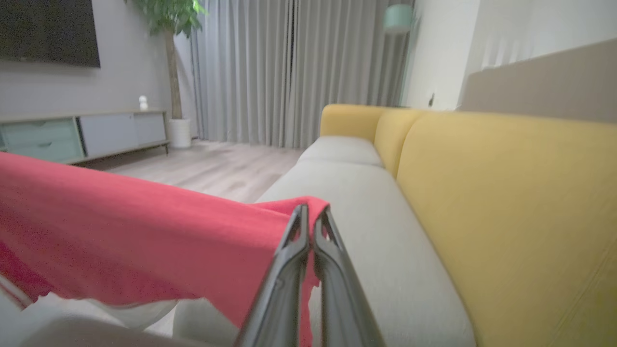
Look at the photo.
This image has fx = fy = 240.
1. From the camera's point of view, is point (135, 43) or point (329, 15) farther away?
point (329, 15)
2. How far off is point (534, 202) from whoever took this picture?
~35.4cm
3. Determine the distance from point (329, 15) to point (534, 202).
~340.6cm
